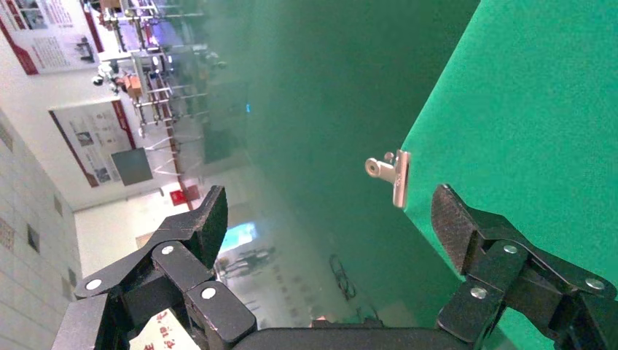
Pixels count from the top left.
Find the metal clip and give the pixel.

(393, 175)

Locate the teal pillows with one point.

Can't see any teal pillows.

